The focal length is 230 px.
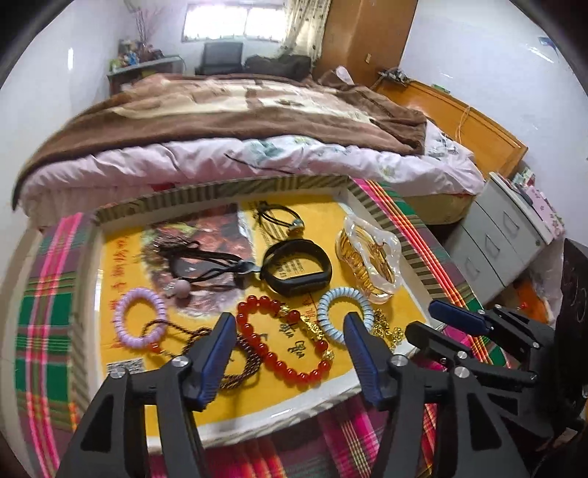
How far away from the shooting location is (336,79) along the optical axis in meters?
1.43

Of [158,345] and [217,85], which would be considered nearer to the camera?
[158,345]

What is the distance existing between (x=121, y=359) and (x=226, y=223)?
0.17 metres

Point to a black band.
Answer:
(298, 268)

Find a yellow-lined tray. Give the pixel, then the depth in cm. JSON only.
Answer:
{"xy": [221, 191], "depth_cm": 24.1}

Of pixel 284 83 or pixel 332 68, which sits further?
pixel 332 68

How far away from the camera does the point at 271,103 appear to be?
2.646 feet

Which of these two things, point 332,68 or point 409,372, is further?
point 332,68

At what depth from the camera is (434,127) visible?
93.4 cm

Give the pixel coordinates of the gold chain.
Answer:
(386, 329)

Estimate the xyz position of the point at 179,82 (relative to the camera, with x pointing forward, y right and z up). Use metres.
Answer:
(0.786, -0.568, 0.888)

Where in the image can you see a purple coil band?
[140, 320]

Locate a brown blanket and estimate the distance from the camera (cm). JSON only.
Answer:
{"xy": [239, 110], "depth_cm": 65.2}

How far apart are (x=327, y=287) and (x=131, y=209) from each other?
227mm

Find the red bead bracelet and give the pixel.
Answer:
(274, 359)

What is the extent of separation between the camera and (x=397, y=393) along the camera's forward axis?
0.06 m

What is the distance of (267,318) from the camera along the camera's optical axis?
0.586 ft

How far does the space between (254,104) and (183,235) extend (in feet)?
2.65

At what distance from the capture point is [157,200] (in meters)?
0.21

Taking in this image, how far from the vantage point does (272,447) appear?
0.12 meters

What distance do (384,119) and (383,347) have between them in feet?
4.16

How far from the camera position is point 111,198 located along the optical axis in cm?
42.5

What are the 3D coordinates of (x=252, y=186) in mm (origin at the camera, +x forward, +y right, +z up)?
(254, -45, 83)
